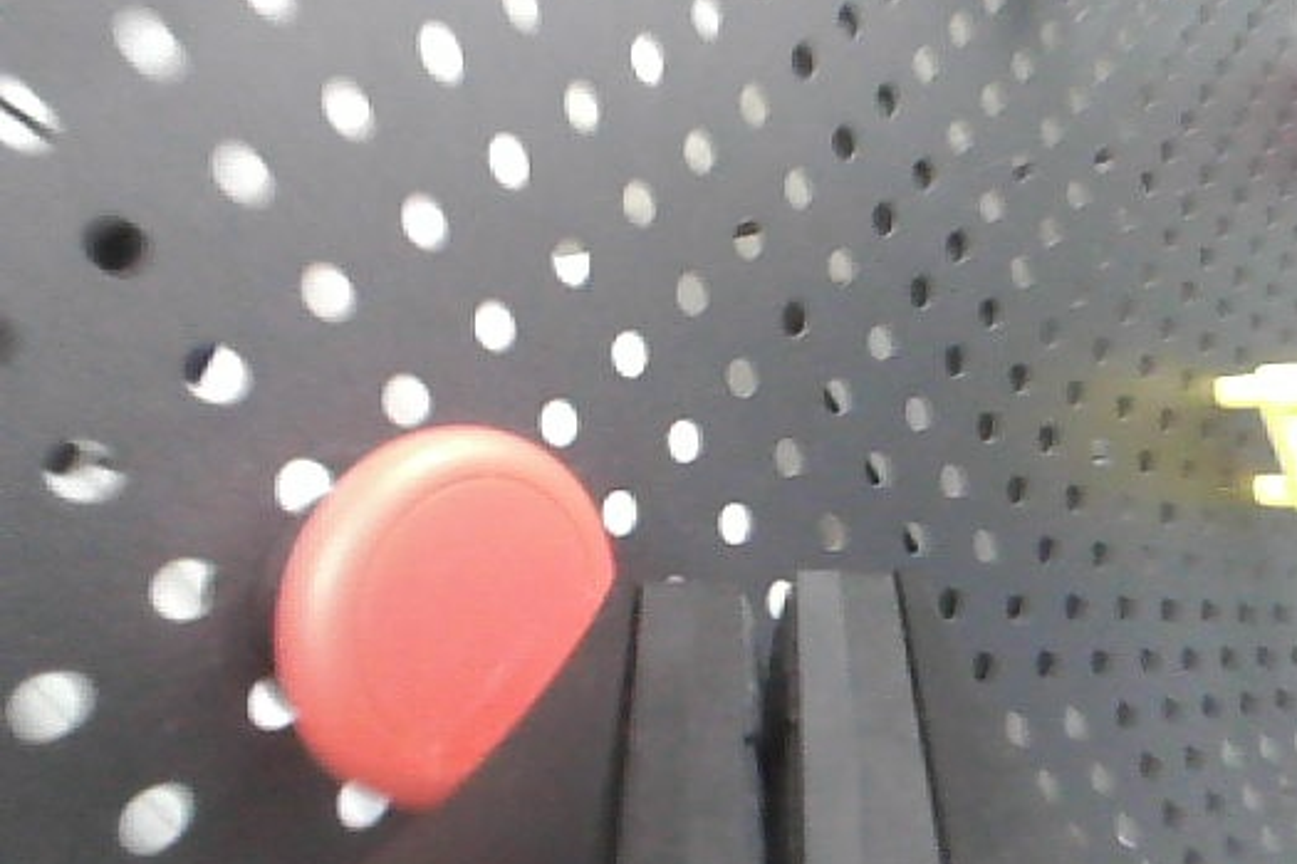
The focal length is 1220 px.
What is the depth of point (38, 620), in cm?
12.1
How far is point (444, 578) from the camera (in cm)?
13.5
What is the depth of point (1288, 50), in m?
0.38
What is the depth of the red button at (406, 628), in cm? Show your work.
Actual size ≈ 4.1 cm
Endpoints: (308, 749), (549, 454)
Apparent size = √((549 - 308)² + (749 - 454)²) = 381 px
Depth = focal length × actual size / apparent size = 1220 × 4.1 / 381 = 13.1 cm
